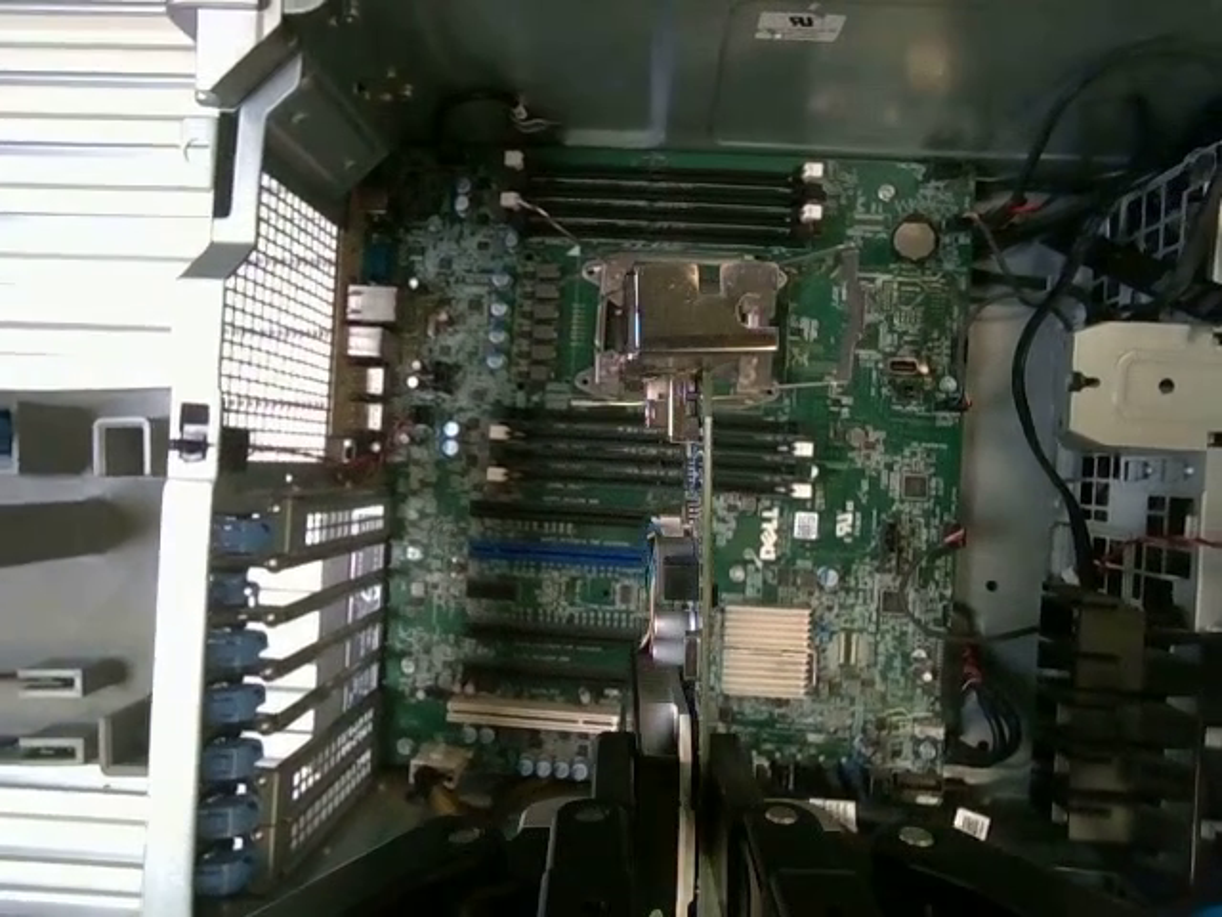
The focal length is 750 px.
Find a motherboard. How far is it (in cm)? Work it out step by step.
Pixel: (554, 463)
Opposite edges: (392, 460), (957, 471)
Size in the image = sqrt((957 - 392)^2 + (471 - 460)^2) = 565 px
Physical size ≈ 28.4 cm
Distance = focal length * physical size / size in the image = 750 * 28.4 / 565 = 37.7 cm
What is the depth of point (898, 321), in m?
0.372
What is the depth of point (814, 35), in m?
0.276
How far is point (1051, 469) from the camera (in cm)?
33.8
